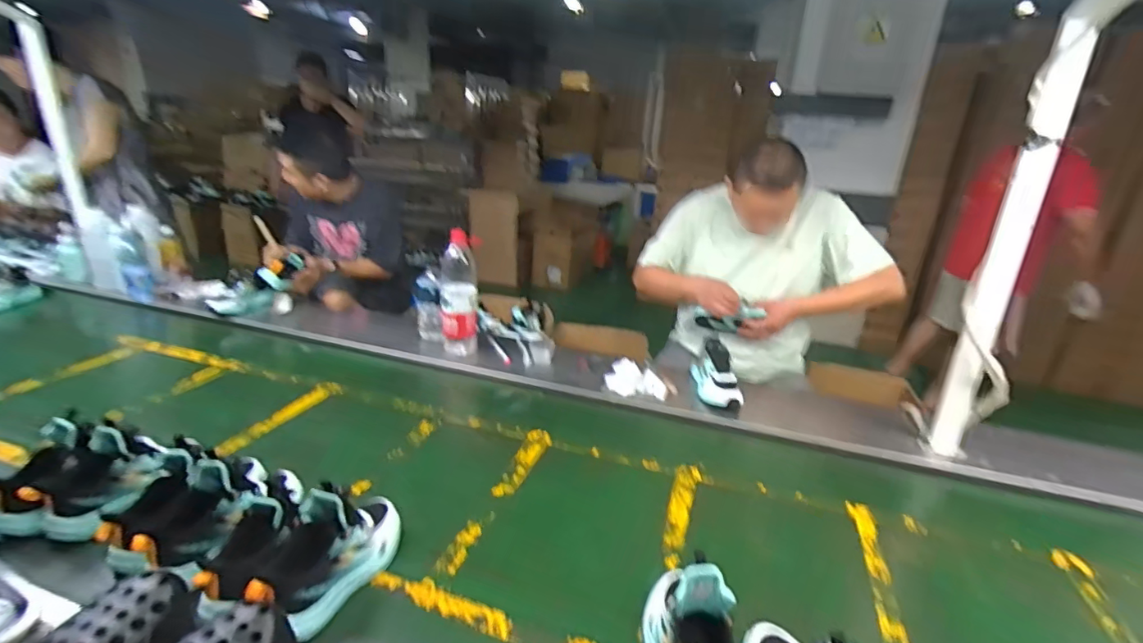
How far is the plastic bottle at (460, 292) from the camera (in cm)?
138.6
